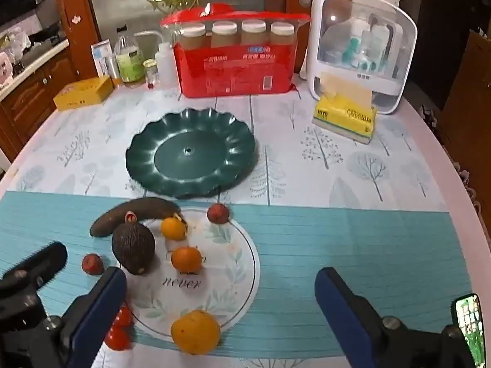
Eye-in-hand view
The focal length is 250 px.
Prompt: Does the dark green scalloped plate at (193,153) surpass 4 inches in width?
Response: yes

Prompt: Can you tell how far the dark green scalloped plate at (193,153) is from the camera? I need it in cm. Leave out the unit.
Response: 48.7

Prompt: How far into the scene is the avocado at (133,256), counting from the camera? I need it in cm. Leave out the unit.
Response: 30.1

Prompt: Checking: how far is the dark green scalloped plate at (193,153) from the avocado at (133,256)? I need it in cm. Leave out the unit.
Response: 25.2

